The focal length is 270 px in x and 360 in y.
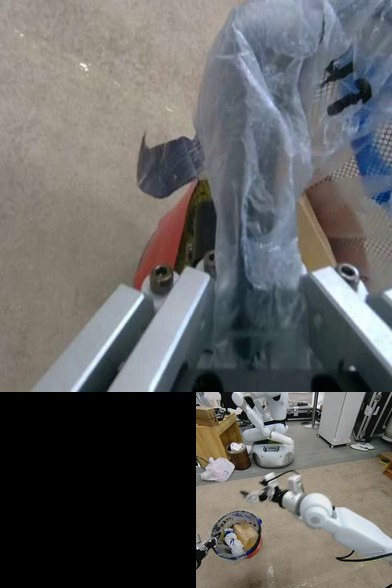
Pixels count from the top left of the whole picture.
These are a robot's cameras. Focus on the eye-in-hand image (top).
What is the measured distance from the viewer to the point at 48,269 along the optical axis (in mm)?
385

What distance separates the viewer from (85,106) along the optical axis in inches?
19.38

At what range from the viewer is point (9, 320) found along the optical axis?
350mm

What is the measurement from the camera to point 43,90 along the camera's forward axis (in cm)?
46.8

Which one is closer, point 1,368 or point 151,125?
point 1,368

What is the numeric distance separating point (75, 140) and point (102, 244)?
14.6cm

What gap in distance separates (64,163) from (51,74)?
0.449ft

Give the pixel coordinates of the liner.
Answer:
[259,163]

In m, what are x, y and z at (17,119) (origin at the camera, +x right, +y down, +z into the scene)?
(-0.282, -0.090, 0.434)

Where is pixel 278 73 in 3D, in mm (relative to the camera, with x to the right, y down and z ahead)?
(32, -36, 102)

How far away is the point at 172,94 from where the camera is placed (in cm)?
59.3

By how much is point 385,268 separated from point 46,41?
22.78 inches

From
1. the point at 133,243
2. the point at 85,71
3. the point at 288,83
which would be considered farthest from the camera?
the point at 85,71

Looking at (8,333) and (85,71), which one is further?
(85,71)

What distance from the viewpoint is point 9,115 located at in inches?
16.99

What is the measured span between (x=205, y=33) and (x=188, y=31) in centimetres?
5.8

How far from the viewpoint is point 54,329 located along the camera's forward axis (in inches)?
14.38

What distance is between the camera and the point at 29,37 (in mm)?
488
